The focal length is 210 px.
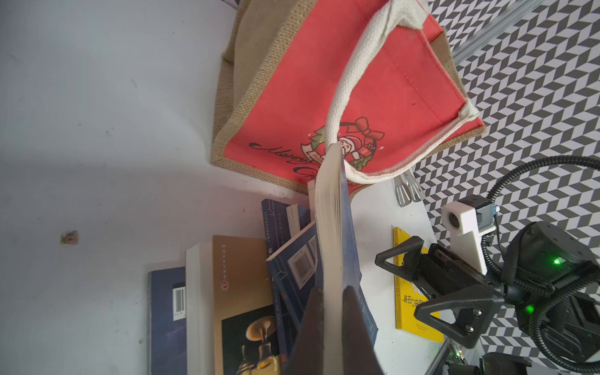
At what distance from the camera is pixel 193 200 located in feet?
0.881

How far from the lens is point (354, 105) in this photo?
8.48 inches

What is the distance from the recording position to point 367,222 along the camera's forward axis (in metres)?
0.467

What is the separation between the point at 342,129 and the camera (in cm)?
24.4

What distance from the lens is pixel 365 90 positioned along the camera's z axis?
0.200 metres

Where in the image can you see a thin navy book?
(328, 210)

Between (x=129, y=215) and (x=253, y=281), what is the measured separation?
0.465 feet

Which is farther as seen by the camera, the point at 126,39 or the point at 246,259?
the point at 126,39

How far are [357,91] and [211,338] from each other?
24.8 centimetres

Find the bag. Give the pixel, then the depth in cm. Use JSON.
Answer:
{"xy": [373, 89], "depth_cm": 19.8}

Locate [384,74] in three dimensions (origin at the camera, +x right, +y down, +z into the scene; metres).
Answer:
(0.075, -0.093, 0.185)

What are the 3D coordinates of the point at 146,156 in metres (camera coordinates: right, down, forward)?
(-0.179, -0.034, 0.253)

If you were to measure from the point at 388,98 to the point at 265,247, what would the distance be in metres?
0.194

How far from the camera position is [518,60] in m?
0.597

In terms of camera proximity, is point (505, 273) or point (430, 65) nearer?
point (430, 65)

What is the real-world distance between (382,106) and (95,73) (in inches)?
12.84

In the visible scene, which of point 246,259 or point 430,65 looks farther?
point 246,259

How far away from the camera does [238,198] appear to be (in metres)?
0.313

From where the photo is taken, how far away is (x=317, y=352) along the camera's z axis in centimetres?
6.1
